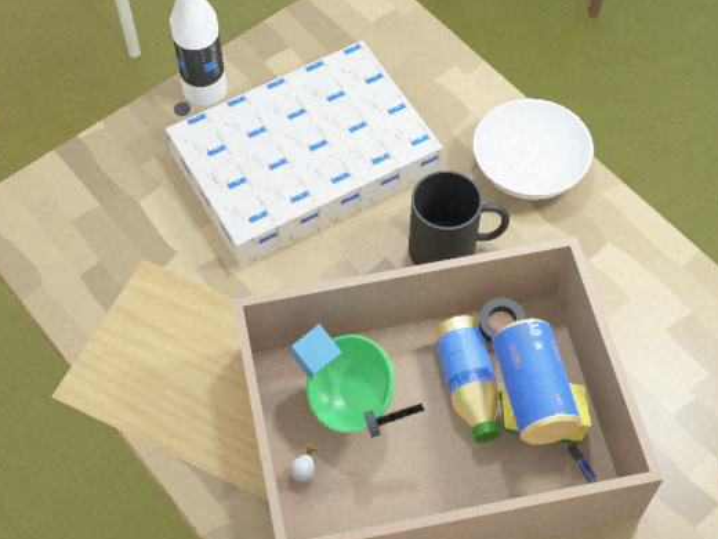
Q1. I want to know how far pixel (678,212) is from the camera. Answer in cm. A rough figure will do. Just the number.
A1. 260

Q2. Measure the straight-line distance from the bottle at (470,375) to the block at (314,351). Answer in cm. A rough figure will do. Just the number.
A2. 18

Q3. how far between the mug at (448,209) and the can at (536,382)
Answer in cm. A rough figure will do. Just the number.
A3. 32

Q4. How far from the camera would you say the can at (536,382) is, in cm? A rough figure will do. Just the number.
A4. 129

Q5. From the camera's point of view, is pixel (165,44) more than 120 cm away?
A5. Yes.

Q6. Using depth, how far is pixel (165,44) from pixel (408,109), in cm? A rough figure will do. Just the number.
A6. 140

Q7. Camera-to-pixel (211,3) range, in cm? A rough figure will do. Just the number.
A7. 291

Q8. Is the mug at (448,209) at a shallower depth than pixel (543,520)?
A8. No.

